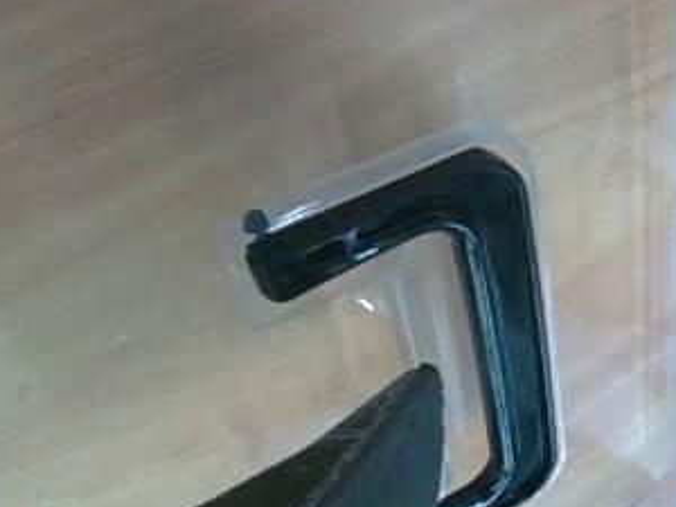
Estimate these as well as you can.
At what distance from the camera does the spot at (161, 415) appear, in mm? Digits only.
162
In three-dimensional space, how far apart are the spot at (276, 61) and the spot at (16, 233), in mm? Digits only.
39
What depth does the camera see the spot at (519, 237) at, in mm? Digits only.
145
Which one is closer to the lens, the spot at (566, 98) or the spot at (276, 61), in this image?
spot at (276, 61)
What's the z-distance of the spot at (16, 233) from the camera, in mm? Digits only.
138
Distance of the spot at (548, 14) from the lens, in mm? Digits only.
155
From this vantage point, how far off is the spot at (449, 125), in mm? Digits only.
158
